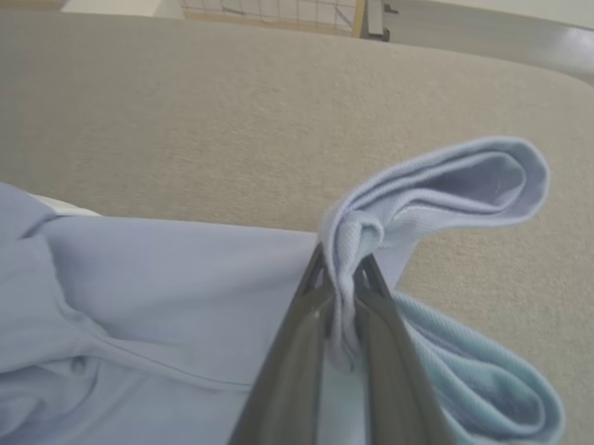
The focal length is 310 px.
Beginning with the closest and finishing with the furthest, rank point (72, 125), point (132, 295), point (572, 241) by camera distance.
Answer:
1. point (132, 295)
2. point (572, 241)
3. point (72, 125)

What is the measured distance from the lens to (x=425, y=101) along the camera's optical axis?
300 mm

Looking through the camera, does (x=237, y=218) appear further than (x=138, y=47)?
No

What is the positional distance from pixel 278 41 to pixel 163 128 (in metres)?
0.167

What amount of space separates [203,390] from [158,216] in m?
0.128

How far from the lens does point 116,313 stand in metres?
0.182

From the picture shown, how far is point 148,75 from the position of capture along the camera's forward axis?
30.8cm

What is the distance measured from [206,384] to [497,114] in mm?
350

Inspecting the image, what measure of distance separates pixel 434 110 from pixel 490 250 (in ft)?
0.500

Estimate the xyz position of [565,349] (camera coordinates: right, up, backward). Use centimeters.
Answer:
(19.7, -9.4, -20.1)

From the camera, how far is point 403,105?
0.295 metres

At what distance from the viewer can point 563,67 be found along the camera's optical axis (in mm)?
882

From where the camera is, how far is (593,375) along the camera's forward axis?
0.194 meters

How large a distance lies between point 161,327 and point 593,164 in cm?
40.5

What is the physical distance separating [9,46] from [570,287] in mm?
581

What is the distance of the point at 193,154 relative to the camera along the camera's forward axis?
0.265 m

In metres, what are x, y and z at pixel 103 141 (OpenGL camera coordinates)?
(-0.161, 0.068, -0.270)

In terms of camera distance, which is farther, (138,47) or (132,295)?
(138,47)

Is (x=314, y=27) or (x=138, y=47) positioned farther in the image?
(x=314, y=27)

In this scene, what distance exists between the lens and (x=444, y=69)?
32.8 cm

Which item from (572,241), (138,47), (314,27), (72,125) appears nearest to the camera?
(572,241)

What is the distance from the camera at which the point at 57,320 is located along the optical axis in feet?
0.568

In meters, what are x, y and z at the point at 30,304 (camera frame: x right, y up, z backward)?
(-0.142, -0.044, -0.173)
